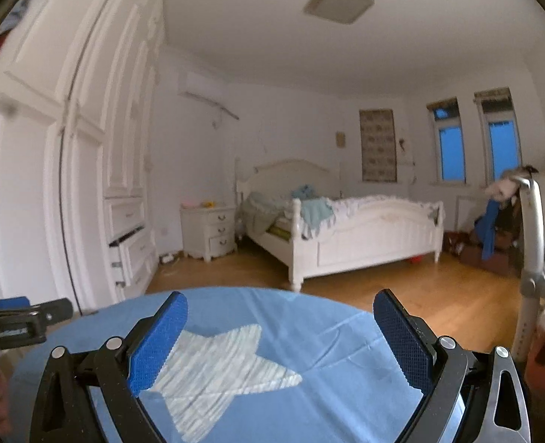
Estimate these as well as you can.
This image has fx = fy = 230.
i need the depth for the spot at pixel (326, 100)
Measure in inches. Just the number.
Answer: 150.3
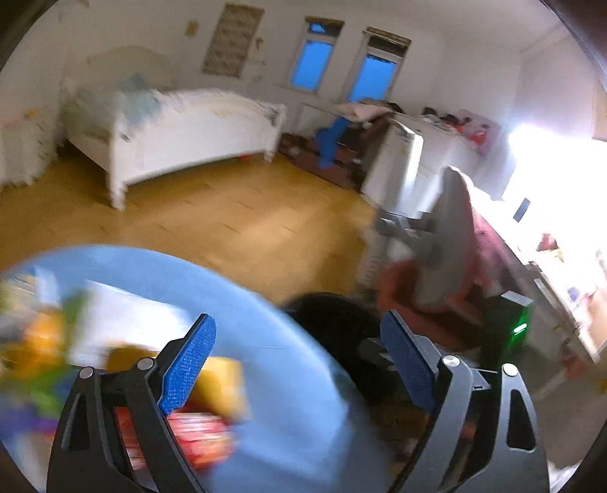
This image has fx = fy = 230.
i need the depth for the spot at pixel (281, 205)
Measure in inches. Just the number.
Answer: 70.6
